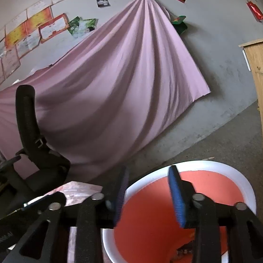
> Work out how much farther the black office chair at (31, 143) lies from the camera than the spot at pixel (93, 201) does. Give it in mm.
514 mm
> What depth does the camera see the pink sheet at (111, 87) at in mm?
1006 mm
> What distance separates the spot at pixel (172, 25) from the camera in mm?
944 mm
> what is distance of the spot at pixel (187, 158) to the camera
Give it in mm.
1134 mm
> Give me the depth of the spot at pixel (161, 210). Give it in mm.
316 mm
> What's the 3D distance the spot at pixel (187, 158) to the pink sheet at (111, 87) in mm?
828 mm
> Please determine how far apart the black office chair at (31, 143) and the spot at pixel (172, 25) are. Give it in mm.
1298 mm
